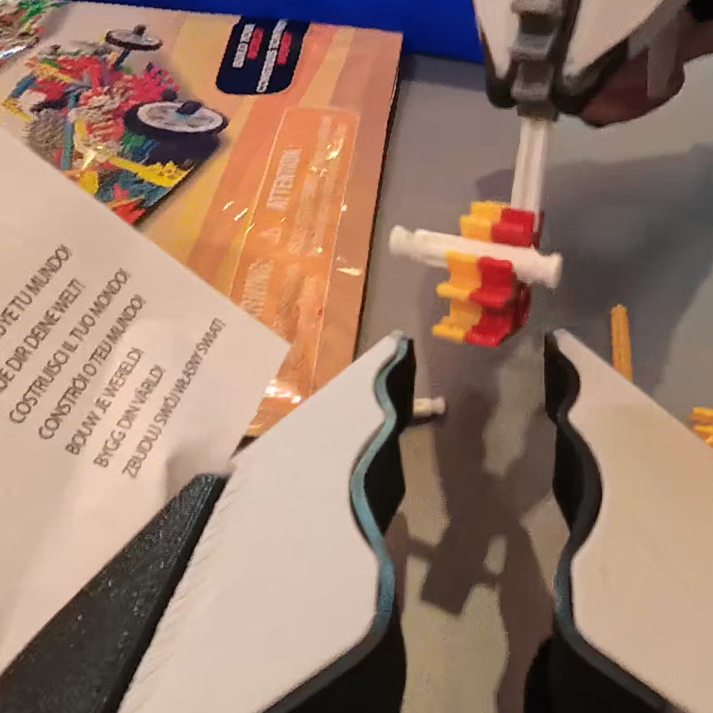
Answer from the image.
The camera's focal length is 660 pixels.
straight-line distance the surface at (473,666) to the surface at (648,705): 12.6 cm
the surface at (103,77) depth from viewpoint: 34.0 cm
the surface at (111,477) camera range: 8.8 cm
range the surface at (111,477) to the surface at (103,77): 29.8 cm
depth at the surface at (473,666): 17.2 cm
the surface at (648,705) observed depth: 5.7 cm
